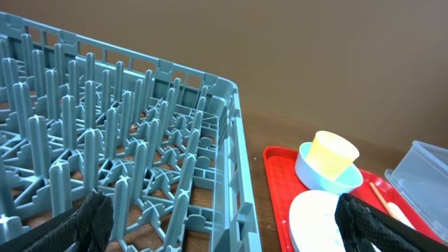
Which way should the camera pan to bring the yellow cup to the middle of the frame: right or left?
right
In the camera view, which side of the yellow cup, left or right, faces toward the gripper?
left
